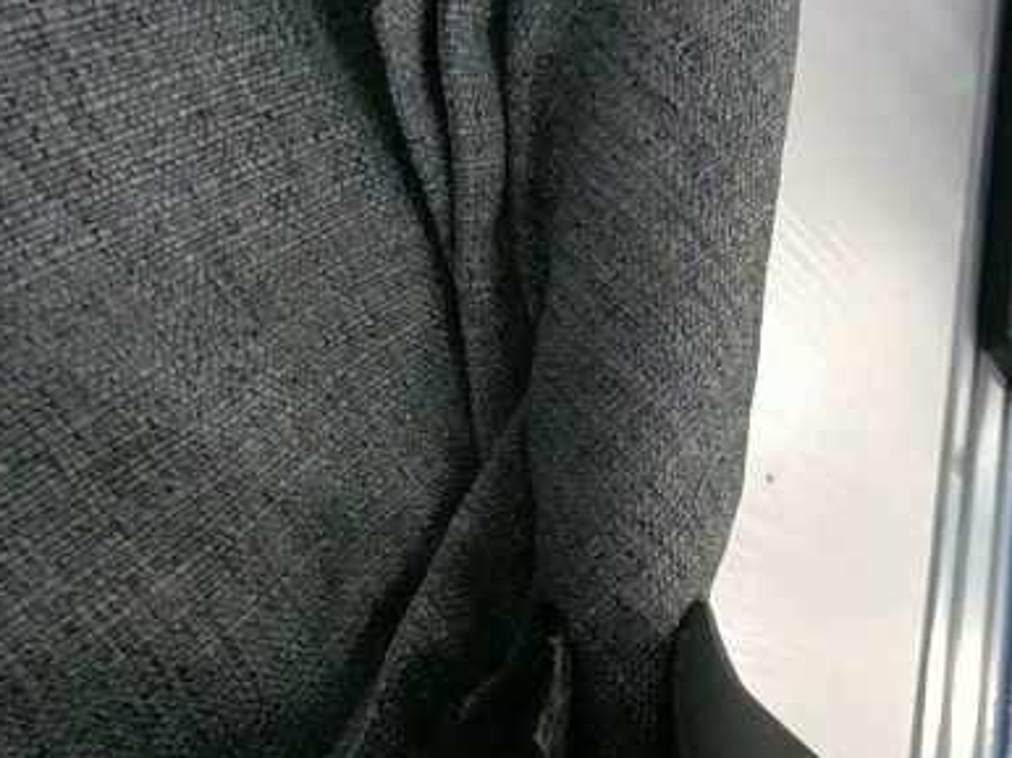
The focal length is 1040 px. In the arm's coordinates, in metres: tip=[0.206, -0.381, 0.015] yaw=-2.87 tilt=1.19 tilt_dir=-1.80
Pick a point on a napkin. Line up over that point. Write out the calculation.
Napkin: pixel (630, 651)
Where the gripper would land: (513, 622)
Error right in the picture: about -0.008 m (measured parallel to the ground, though from here the point appears right of the landing spot)
Error up in the picture: about -0.003 m
Picture right, in the arm's axes = (cos(yaw), sin(yaw)) = (cos(-2.87), sin(-2.87)) = (-0.963, -0.268)
Picture up, in the arm's axes = (-sin(yaw), cos(yaw)) = (0.268, -0.963)
Move = error right * picture right + error up * picture up = -0.008 * (-0.963, -0.268) + (-0.003) * (0.268, -0.963) = (0.007, 0.005) m
Target = tip + move = (0.206, -0.381) + (0.007, 0.005) = (0.213, -0.376) m
Distance to move = sqrt(0.007^2 + 0.005^2) = 0.009 m
Lined up already (within 0.02 m)? 0.009 < 0.02, so yes
